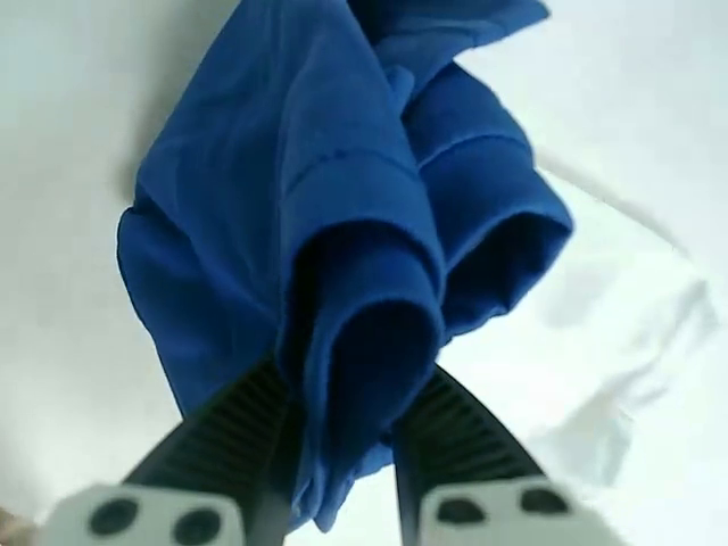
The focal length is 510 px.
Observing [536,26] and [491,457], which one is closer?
[491,457]

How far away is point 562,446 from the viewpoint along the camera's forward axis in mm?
253

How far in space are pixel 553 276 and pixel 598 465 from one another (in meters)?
0.096

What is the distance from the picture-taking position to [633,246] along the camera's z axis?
23.8 cm

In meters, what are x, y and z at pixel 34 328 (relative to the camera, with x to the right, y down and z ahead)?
(-0.150, 0.024, 0.225)

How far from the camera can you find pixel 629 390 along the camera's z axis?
9.91 inches

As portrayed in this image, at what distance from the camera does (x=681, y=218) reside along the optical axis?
263 mm

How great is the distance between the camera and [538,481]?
0.079 metres

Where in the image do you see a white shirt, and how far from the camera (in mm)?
[614, 341], 246 mm

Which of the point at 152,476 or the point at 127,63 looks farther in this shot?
the point at 127,63

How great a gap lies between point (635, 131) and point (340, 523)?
9.80 inches

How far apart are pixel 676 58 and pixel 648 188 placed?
6.1 cm

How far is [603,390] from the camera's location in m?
0.251

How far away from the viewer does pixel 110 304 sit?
22.8 cm

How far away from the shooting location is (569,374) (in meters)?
0.247

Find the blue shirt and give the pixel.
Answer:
(286, 205)

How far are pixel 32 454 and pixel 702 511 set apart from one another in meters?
0.378

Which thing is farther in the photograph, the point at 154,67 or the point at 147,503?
the point at 154,67

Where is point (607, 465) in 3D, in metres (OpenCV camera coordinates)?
(0.112, 0.093, 0.248)
